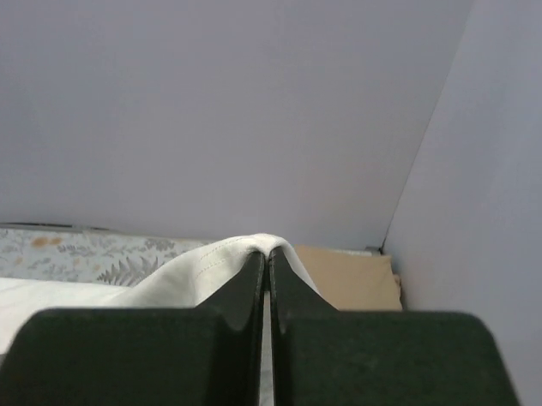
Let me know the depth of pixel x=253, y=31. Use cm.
approximately 59.7 cm

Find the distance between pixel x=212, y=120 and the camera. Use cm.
approximately 70.9 cm

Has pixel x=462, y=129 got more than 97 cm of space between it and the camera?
no

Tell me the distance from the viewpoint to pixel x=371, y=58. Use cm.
approximately 61.3 cm

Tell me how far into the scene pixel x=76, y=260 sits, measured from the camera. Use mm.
approximately 823 mm

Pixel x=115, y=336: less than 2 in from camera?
yes

